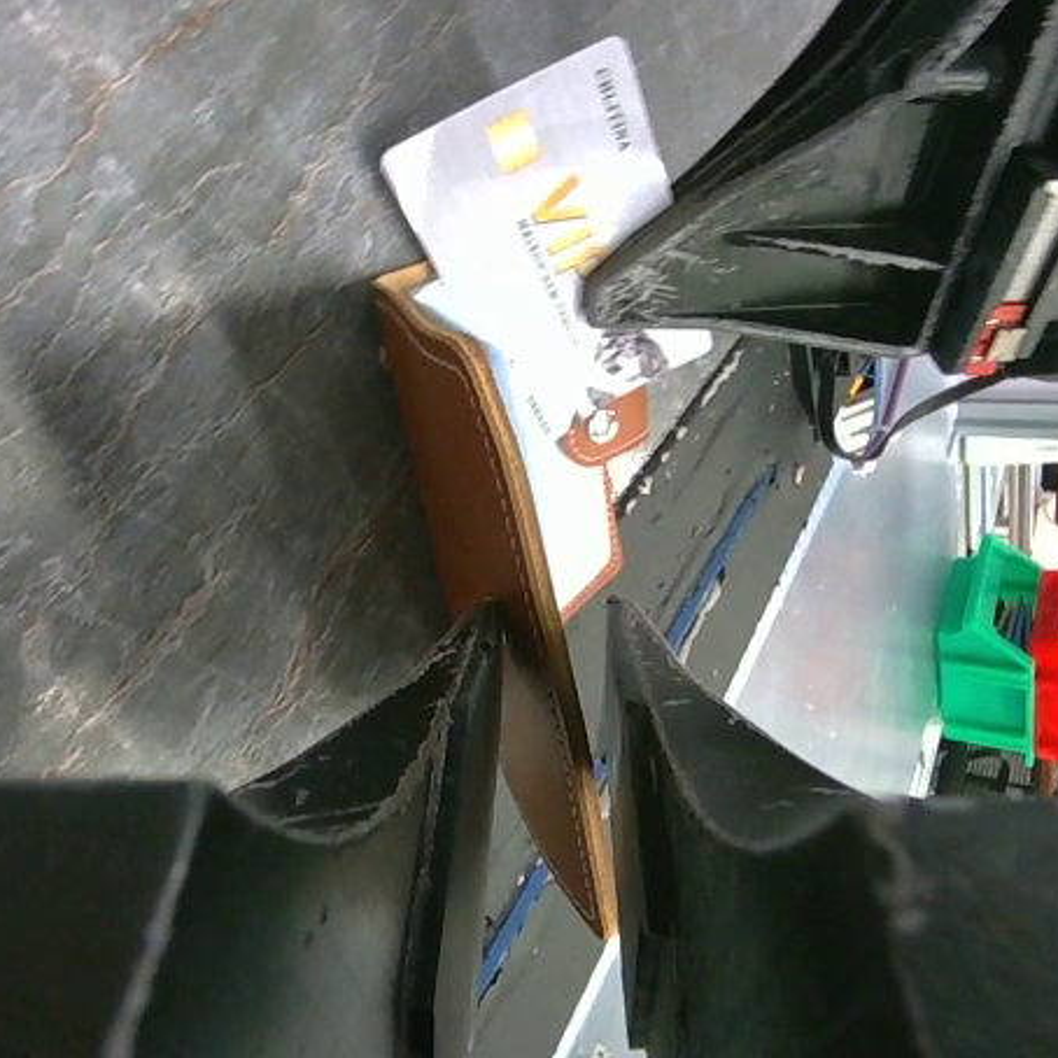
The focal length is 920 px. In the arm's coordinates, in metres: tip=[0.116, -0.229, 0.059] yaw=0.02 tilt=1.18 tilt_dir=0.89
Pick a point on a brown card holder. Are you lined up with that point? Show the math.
Brown card holder: at (462, 441)
Going straight down, the gripper lands at: (310, 589)
Error right in the image ≈ -0.003 m
Error up in the image ≈ 0.029 m
Image right, in the arm's axes = (cos(yaw), sin(yaw)) = (cos(0.02), sin(0.02)) = (1.000, 0.020)
Image up, in the arm's axes = (-sin(yaw), cos(yaw)) = (-0.020, 1.000)
Move = error right * image right + error up * image up = -0.003 * (1.000, 0.020) + 0.029 * (-0.020, 1.000) = (-0.004, 0.029) m
Goal = tip + move = (0.116, -0.229) + (-0.004, 0.029) = (0.112, -0.200) m
Distance to move = sqrt((-0.004)^2 + 0.029^2) = 0.029 m
Lined up (within 0.02 m)? 0.029 >= 0.02, so no
